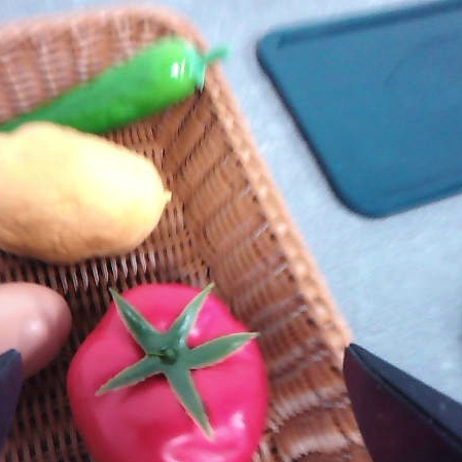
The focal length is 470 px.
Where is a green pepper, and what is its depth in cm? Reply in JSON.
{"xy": [95, 102], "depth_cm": 24.6}
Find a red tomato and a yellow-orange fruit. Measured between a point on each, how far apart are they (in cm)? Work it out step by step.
Red tomato: pixel (168, 402), depth ≈ 16.0 cm
Yellow-orange fruit: pixel (60, 190), depth ≈ 20.4 cm
Gap in the image plane ≈ 9.2 cm
Depth gap = 20.4 - 16.0 = 4.4 cm
Straight-line distance = √(gap in the image plane² + depth gap²) = √(9.2² + 4.4²) = 10.2 cm
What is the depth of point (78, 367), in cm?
17.4
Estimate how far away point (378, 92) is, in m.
0.336
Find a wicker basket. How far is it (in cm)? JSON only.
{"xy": [260, 237], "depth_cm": 22.0}
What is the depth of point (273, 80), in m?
0.333
